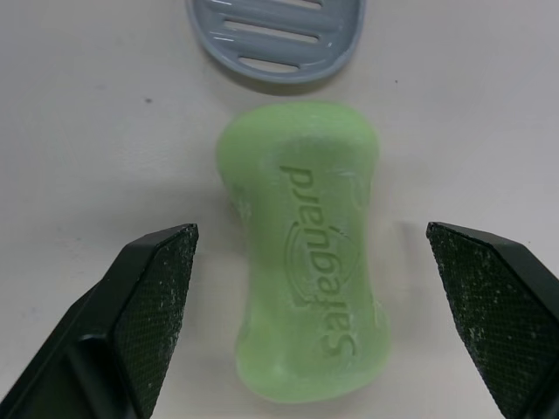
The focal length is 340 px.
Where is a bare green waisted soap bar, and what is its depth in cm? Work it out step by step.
Position in the image: (306, 263)
Edges: (292, 103), (320, 400)
Size in pixels = sqrt((320 - 292)^2 + (400 - 103)^2) = 298 px
True size: about 8.0 cm
Distance = focal length * true size / size in pixels = 340 * 8.0 / 298 = 9.1 cm
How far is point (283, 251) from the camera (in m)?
0.089
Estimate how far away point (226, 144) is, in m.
0.092
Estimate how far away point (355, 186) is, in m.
0.091
